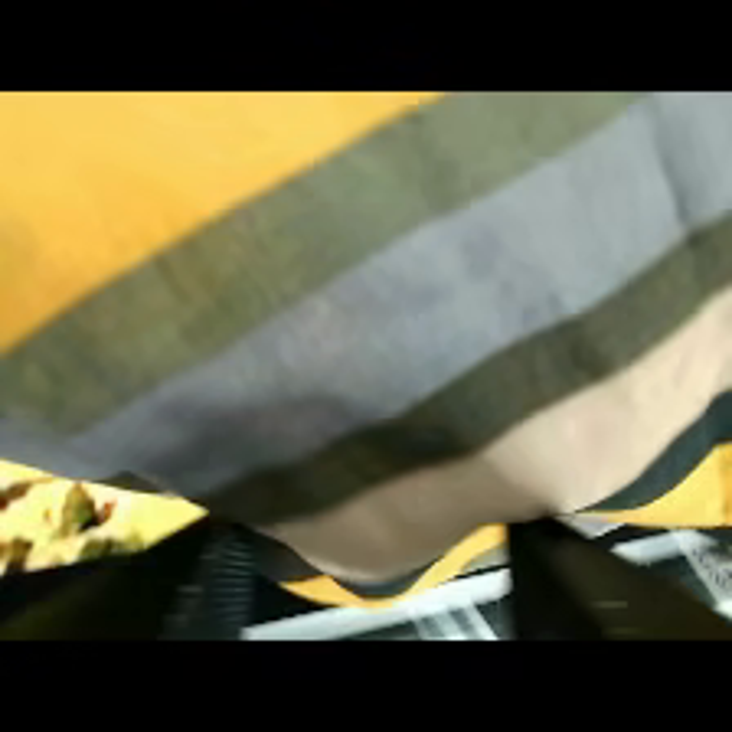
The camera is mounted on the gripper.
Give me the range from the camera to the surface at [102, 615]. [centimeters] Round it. about 10 centimetres
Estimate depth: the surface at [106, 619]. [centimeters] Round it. about 10 centimetres
